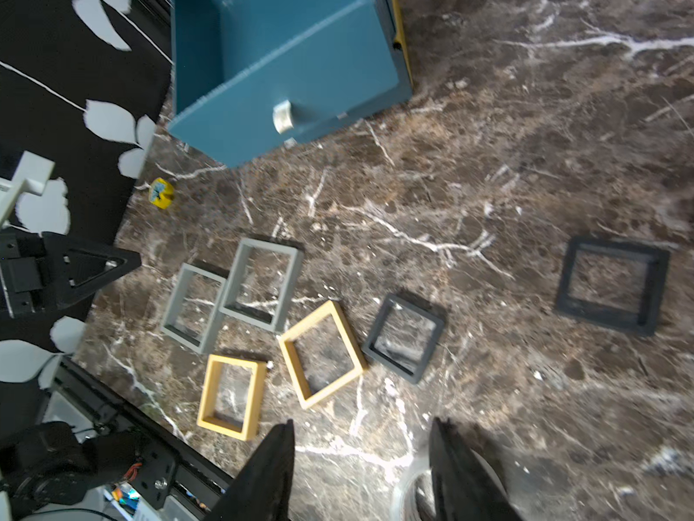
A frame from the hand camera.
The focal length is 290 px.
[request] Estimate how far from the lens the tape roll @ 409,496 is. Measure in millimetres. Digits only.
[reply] 287
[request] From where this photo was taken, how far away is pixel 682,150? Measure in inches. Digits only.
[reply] 10.2
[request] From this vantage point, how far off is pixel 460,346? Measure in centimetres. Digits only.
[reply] 30.0
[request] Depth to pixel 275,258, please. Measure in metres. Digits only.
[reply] 0.438
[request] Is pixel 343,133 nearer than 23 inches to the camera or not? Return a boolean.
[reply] true
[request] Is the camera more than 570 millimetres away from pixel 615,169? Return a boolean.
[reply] false
